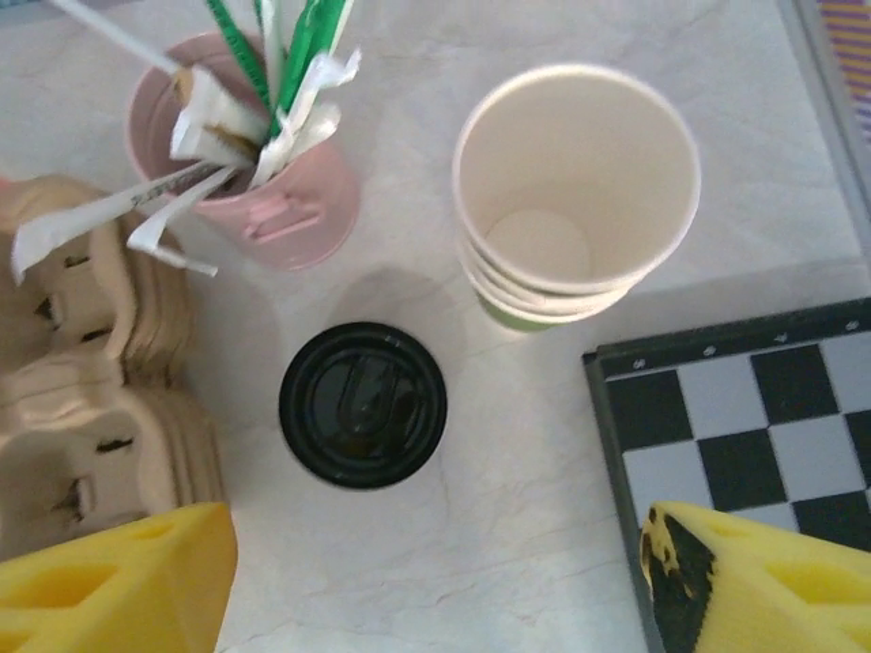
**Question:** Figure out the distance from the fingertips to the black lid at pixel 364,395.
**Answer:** 8.5in

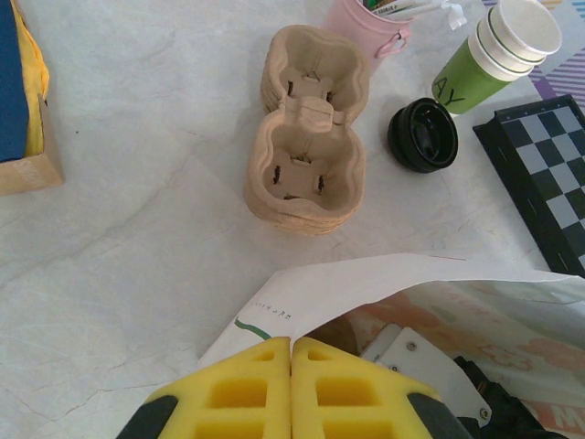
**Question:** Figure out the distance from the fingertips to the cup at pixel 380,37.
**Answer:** 15.6in

